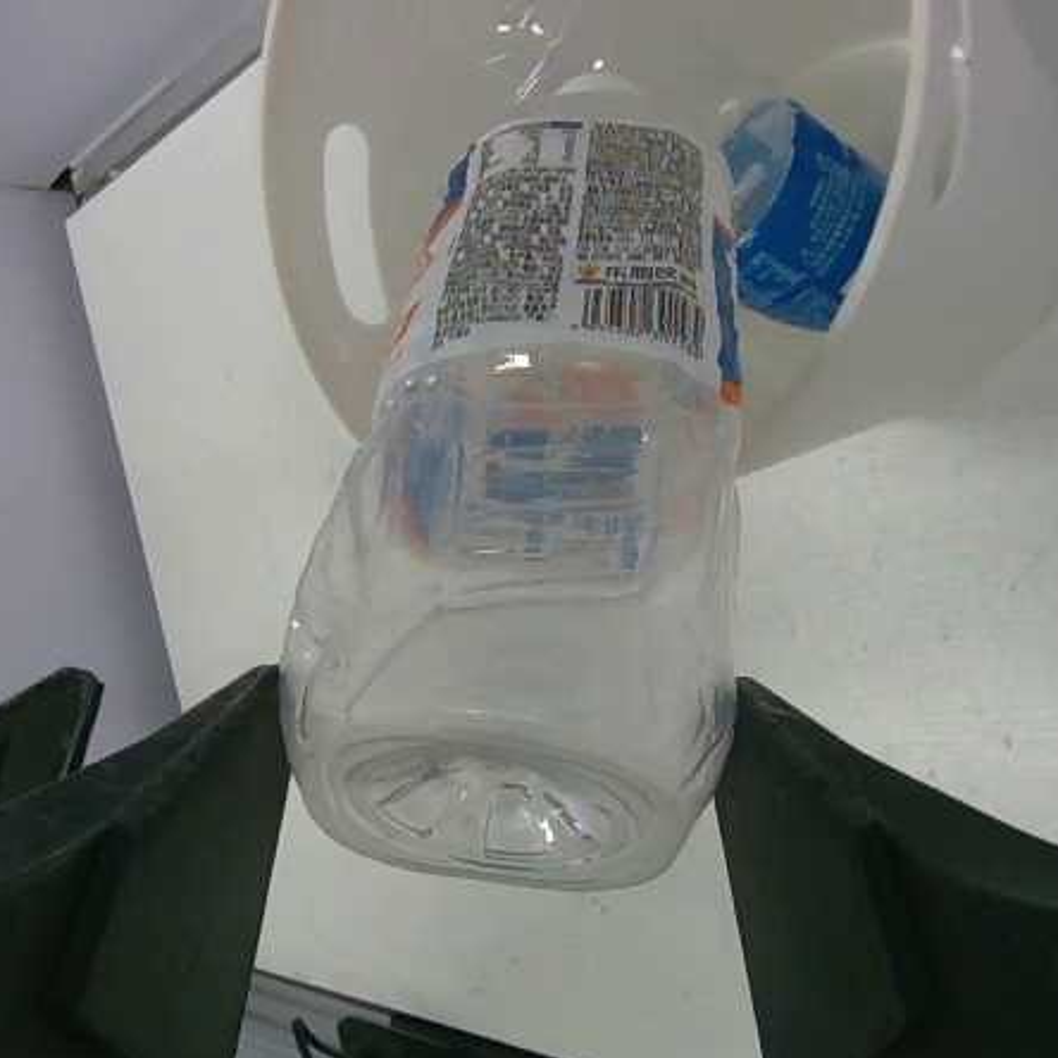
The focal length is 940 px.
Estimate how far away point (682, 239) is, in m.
0.16
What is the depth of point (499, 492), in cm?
13.5
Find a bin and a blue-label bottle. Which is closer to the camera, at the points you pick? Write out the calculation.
Bin: pixel (1002, 215), depth ~ 23.7 cm
Blue-label bottle: pixel (808, 213), depth ~ 31.6 cm
Compare the depths: 23.7 < 31.6
Answer: bin
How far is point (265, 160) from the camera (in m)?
0.27
